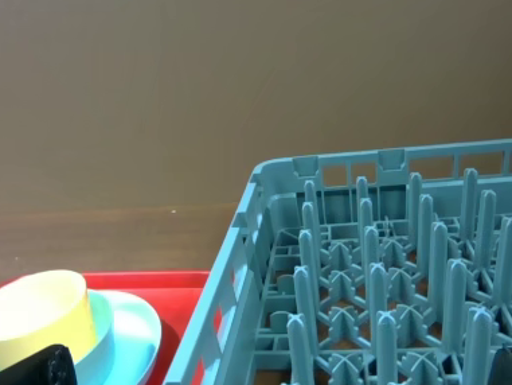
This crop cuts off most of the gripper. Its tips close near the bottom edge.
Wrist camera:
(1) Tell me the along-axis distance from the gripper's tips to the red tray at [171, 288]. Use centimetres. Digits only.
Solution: 30.5
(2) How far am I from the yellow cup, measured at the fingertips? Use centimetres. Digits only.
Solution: 25.7
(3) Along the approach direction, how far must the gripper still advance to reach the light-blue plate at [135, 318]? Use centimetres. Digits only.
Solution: 23.9
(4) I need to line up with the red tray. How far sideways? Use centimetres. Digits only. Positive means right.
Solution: -11.7
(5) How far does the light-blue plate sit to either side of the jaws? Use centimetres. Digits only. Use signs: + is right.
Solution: -13.3
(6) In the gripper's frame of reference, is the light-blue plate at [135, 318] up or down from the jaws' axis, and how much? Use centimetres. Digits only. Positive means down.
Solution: 18.0
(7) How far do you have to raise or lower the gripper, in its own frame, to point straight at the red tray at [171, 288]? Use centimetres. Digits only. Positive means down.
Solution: 19.4
